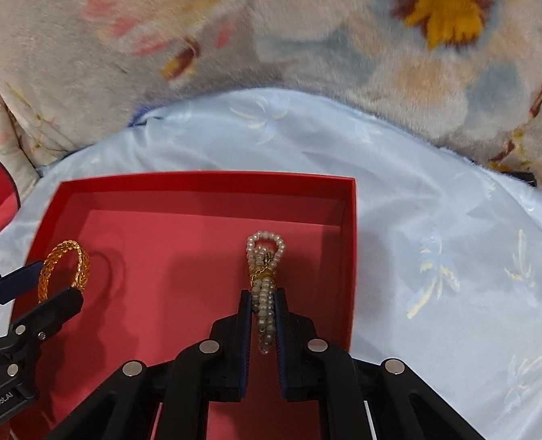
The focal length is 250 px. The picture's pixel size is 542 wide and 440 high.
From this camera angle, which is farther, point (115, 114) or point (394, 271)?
point (115, 114)

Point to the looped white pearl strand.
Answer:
[264, 280]

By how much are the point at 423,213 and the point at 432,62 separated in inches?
4.05

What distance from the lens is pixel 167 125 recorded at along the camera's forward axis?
0.209 metres

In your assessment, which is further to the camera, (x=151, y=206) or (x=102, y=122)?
(x=102, y=122)

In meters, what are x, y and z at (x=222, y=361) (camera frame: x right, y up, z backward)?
(-0.015, -0.044, -0.068)

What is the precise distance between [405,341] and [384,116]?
6.27 inches

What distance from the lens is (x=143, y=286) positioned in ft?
0.520

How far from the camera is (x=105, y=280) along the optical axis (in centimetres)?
16.5

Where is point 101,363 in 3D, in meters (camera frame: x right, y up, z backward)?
(-0.127, -0.105, -0.131)

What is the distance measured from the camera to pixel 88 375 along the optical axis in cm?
12.6

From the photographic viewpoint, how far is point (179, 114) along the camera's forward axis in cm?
20.6

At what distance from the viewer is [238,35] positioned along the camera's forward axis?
141 mm

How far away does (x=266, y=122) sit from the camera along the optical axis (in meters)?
0.179

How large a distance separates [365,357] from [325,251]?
70 mm

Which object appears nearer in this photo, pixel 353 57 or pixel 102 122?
pixel 353 57

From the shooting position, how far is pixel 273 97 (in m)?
0.174

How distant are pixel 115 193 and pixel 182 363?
160 mm
